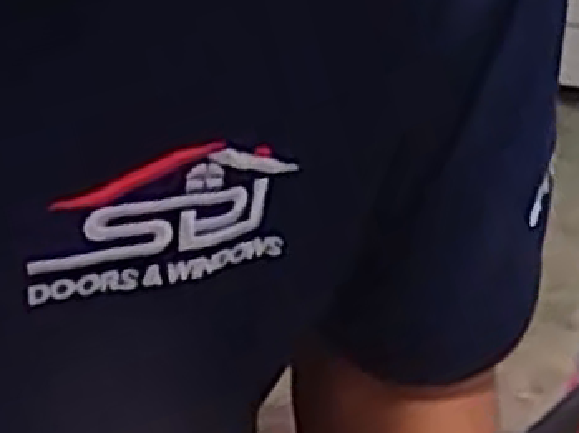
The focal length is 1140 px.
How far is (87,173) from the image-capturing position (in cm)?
25.0

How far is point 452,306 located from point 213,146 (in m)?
0.142

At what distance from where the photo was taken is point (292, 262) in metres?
0.302

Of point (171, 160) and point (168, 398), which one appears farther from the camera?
point (168, 398)

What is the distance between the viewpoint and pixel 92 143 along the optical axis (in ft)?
0.810

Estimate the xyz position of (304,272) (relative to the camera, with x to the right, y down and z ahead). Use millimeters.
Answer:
(4, 15, 309)

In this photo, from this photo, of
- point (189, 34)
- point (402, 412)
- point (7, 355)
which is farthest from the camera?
point (402, 412)

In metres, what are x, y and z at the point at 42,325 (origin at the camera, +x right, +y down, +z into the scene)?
(-0.058, 0.026, 0.271)

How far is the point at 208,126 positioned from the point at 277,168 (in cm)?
2.5

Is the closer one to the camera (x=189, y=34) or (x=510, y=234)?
(x=189, y=34)

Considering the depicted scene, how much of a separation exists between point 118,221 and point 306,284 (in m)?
0.070

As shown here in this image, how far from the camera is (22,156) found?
0.242 m

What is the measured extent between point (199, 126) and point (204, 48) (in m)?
0.018

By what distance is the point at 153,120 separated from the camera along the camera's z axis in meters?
0.251

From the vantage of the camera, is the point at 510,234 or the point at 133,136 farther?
the point at 510,234

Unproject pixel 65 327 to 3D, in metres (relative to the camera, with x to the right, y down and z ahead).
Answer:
(-0.053, 0.026, 0.275)

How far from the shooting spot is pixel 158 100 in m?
0.250

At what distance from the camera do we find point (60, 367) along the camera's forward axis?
28.2 cm

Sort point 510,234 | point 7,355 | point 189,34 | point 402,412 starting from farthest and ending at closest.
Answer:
point 402,412, point 510,234, point 7,355, point 189,34

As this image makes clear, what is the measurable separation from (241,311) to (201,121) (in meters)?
0.069

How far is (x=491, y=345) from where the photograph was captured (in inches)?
16.11

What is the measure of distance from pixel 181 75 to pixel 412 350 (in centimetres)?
16.5

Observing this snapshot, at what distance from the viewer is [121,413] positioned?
30.9cm
